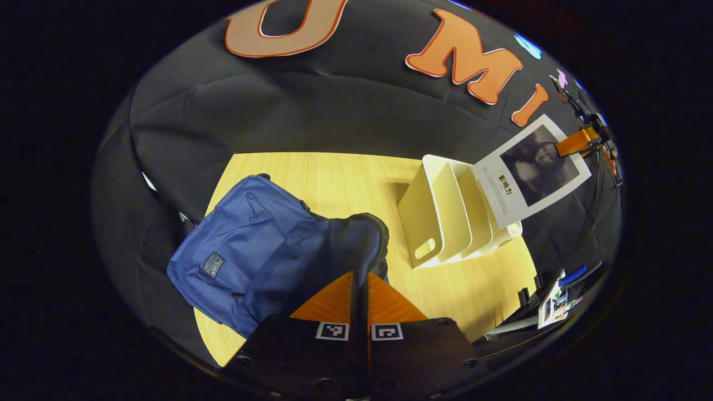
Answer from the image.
### Which one's nearer, the white bookshelf at (445, 216) or pixel (313, 322)?
pixel (313, 322)

### Which one's nearer, pixel (480, 270) or pixel (231, 113)?
pixel (231, 113)

### Which one's nearer, the wooden table at (334, 178) or the blue schoolbag at (251, 245)?
the blue schoolbag

